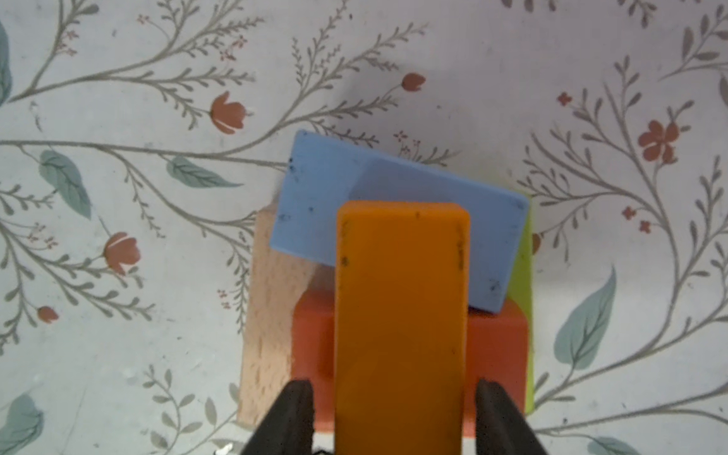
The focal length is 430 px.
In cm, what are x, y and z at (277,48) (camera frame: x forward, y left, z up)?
(12.8, 2.7, 5.2)

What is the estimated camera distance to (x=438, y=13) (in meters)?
0.12

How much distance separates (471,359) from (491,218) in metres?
0.03

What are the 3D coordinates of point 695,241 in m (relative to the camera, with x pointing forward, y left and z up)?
(0.131, -0.107, -0.004)

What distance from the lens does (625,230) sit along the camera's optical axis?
0.13 metres

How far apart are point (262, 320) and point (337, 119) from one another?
6.0 cm

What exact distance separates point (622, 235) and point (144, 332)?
6.15 inches

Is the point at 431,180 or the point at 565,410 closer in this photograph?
the point at 431,180

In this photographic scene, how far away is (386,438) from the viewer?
0.10 metres

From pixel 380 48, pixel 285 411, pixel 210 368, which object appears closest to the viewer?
pixel 285 411

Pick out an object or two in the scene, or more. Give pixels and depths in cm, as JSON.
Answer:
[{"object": "orange block", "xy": [400, 308], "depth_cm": 9.3}, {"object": "tower", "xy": [310, 217], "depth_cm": 10.7}]

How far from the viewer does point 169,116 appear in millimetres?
134

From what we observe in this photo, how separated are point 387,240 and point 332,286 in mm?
39

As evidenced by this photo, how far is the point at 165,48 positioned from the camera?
5.13 inches

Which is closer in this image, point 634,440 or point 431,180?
point 431,180

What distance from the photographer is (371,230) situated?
9.1 centimetres

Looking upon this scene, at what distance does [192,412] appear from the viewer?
0.15 meters

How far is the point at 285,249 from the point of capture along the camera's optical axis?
0.11 meters
